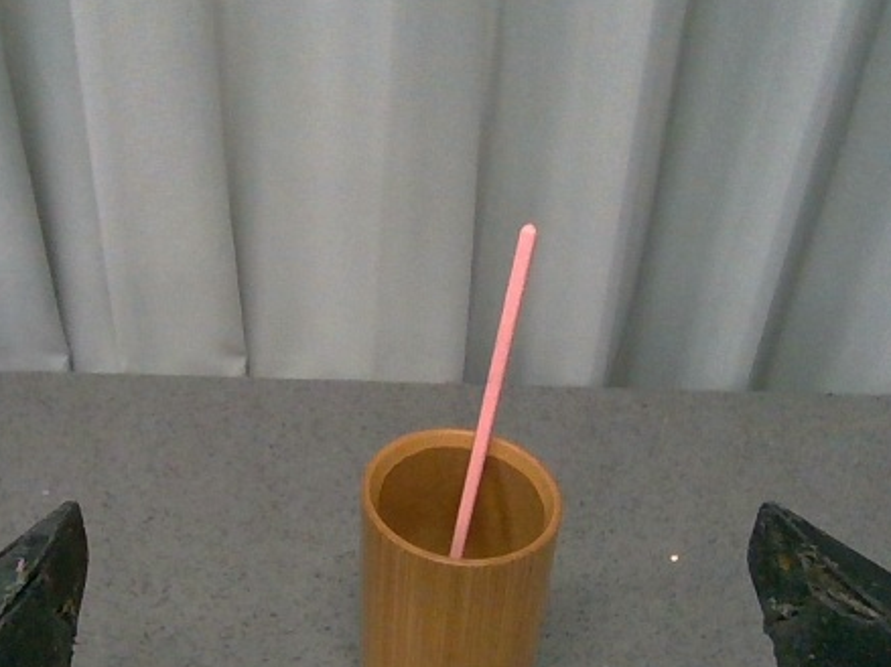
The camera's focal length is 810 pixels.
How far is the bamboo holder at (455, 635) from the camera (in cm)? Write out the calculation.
True size ≈ 7.4 cm
Edges: (364, 596), (544, 596)
Size in the image = 544 - 364 = 180 px
Distance from the camera = focal length * true size / size in the image = 810 * 7.4 / 180 = 33.3 cm
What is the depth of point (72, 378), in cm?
63.1
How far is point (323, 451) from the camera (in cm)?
55.6
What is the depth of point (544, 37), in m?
0.53
